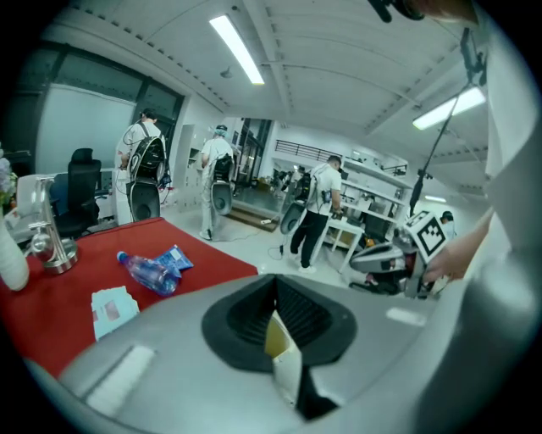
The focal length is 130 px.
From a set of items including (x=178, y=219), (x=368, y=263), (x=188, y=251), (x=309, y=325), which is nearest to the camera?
(x=309, y=325)

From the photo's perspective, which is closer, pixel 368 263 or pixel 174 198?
pixel 368 263

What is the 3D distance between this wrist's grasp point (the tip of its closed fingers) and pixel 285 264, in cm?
178.2

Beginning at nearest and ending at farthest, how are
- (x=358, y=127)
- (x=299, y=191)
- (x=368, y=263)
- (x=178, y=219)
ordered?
(x=368, y=263)
(x=299, y=191)
(x=178, y=219)
(x=358, y=127)

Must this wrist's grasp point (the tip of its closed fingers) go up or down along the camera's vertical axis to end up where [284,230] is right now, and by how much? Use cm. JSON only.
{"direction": "down", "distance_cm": 18.8}

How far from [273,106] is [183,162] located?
8.277 feet

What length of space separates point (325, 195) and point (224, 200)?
1317 millimetres

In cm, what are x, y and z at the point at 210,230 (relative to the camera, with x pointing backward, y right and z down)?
(-180.8, -95.8, 29.6)

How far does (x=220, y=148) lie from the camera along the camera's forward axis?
1587 millimetres

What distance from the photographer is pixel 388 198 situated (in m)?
2.114

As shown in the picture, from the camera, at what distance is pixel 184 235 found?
0.490 m

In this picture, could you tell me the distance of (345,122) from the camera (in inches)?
95.59

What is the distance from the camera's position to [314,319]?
0.065 m

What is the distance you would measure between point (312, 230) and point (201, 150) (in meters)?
2.688

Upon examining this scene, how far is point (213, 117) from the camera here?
2731mm

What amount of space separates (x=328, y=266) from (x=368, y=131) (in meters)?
2.988

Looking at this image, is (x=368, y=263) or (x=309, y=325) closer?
(x=309, y=325)

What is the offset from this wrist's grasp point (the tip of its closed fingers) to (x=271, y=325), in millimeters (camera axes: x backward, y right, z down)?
(-478, -20, 598)

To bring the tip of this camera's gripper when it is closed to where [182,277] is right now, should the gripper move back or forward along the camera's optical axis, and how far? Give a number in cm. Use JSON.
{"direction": "forward", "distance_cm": 18.5}

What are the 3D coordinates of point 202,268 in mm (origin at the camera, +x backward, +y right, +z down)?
(-357, -226, 182)

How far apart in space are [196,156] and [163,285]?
291.8cm

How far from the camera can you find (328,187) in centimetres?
144.2

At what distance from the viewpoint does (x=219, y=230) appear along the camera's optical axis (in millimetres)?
2180

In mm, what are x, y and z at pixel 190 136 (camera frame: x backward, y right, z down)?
(-2034, -1645, -1491)

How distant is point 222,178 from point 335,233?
253.5 cm

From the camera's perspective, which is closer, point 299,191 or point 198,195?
point 299,191

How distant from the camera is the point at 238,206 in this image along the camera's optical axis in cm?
317.1
